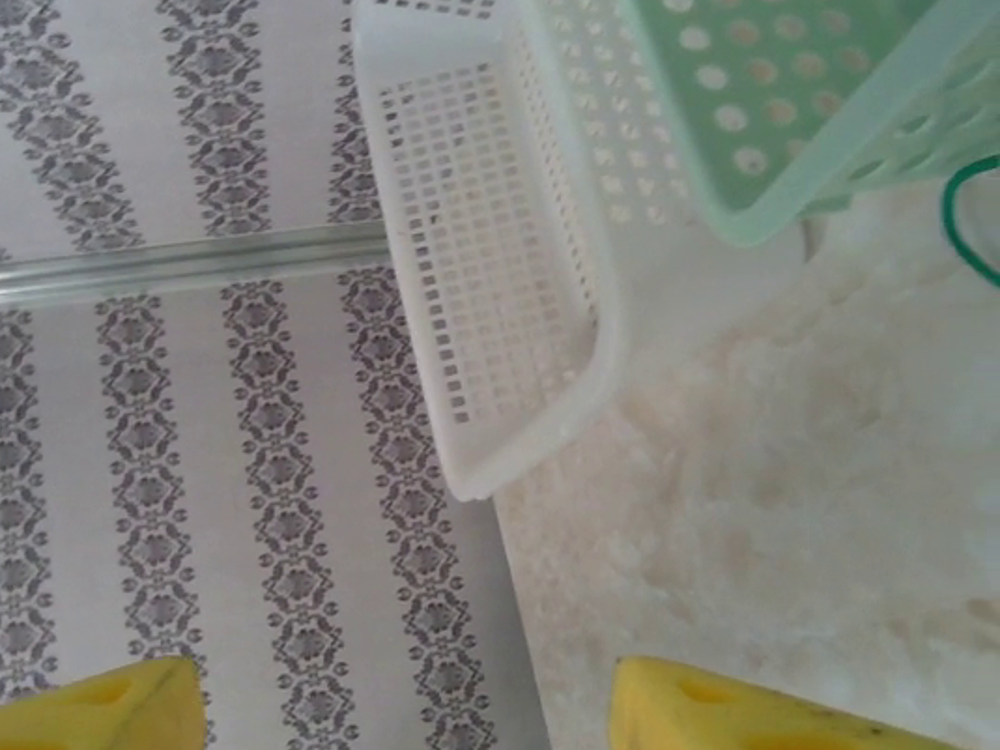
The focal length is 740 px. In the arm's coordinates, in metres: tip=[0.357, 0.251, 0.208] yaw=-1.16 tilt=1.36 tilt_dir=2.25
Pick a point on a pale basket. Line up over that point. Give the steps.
Pale basket: at (776, 88)
Spot straight below the gripper: right of the image
Error right in the image ≈ -0.154 m
Error up in the image ≈ 0.017 m
Image right, in the arm's axes = (cos(yaw), sin(yaw)) = (cos(-1.16), sin(-1.16)) = (0.399, -0.917)
Image up, in the arm's axes = (-sin(yaw), cos(yaw)) = (0.917, 0.399)
Move = error right × image right + error up × image up = -0.154 × (0.399, -0.917) + 0.017 × (0.917, 0.399) = (-0.046, 0.148) m
Target = tip + move = (0.357, 0.251) + (-0.046, 0.148) = (0.311, 0.399) m
Length of the move = √((-0.046)² + 0.148²) = 0.155 m
Lined up to begin with (within 0.02 m)? 0.155 ≥ 0.02, so no
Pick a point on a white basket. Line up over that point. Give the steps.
White basket: at (514, 275)
Spot straight below the gripper: right of the image
Error right in the image ≈ -0.342 m
Error up in the image ≈ -0.154 m
Image right, in the arm's axes = (cos(yaw), sin(yaw)) = (cos(-1.16), sin(-1.16)) = (0.399, -0.917)
Image up, in the arm's axes = (-sin(yaw), cos(yaw)) = (0.917, 0.399)
Move = error right × image right + error up × image up = -0.342 × (0.399, -0.917) + (-0.154) × (0.917, 0.399) = (-0.278, 0.252) m
Target = tip + move = (0.357, 0.251) + (-0.278, 0.252) = (0.079, 0.503) m
Length of the move = √((-0.278)² + 0.252²) = 0.375 m
Lined up to begin with (within 0.02 m)? 0.375 ≥ 0.02, so no
